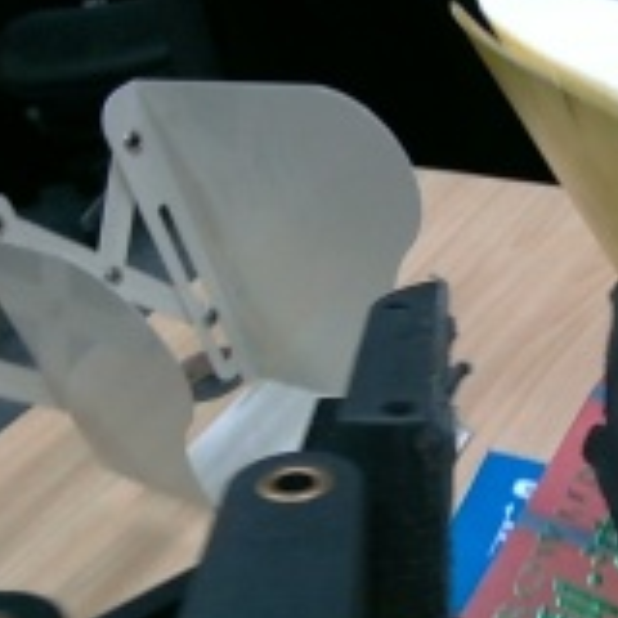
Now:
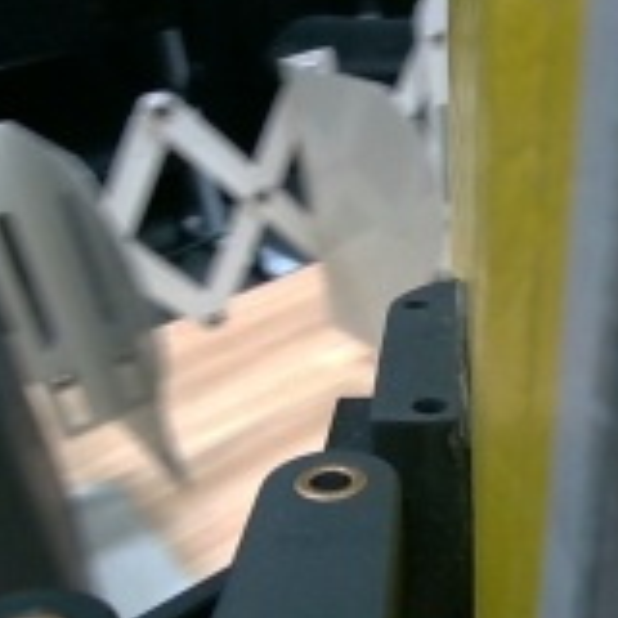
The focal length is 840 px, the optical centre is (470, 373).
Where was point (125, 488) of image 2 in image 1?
out of view
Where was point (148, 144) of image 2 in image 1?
out of view
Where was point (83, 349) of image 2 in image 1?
out of view
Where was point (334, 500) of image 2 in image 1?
on the gripper
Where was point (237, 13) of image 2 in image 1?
out of view
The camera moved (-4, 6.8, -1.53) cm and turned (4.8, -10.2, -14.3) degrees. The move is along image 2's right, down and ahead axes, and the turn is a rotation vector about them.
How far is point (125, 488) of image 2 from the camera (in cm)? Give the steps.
Match in image 1: out of view, so can't triangulate
Estimated depth: about 36.8 cm
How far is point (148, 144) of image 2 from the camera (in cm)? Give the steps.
Match in image 1: out of view, so can't triangulate
Estimated depth: about 34.3 cm
